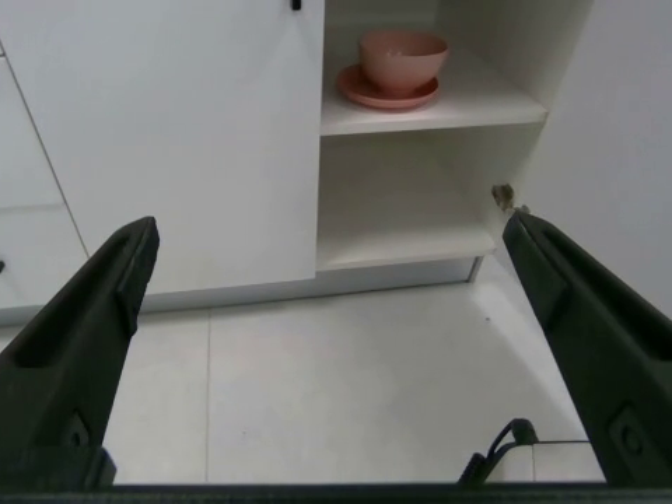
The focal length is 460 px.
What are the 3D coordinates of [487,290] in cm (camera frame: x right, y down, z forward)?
(31.4, 8.1, 97.8)

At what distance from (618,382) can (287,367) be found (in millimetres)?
764

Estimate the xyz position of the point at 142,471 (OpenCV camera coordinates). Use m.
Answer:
(-0.295, 0.334, 0.670)

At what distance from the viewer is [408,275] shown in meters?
0.959

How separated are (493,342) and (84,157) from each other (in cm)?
76.7

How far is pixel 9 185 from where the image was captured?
620 mm

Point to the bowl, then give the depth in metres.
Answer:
(403, 59), 0.699 metres

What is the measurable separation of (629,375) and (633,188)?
65.9 centimetres

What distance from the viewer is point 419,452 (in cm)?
72.9

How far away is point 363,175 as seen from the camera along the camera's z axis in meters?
1.041

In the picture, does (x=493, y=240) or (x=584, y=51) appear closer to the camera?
(x=584, y=51)

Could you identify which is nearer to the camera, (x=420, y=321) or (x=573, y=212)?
(x=573, y=212)

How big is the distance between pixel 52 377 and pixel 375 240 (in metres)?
0.852

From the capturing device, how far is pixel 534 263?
0.118 metres

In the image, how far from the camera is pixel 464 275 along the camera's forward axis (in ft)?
3.269

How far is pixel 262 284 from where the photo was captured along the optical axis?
34.27 inches

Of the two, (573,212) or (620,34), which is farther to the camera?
(573,212)

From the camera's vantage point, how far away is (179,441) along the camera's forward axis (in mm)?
707
